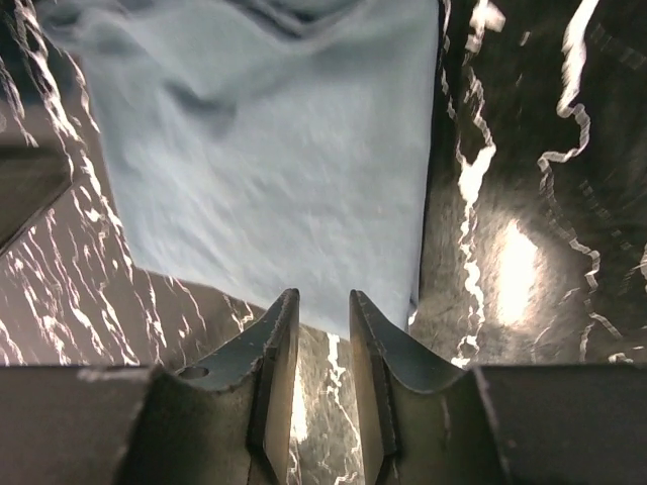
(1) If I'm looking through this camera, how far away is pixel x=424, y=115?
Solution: 17.7 cm.
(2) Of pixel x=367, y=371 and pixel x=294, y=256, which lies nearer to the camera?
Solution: Pixel x=367, y=371.
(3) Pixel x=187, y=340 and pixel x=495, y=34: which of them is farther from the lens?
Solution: Pixel x=187, y=340.
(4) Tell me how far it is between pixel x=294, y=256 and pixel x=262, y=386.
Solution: 16.1 cm.
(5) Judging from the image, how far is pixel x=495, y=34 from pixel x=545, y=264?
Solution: 11.1 cm.
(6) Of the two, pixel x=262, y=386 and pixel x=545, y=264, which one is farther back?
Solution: Pixel x=545, y=264.
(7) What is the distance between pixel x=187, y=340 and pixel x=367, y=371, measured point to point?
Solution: 31.0 cm.
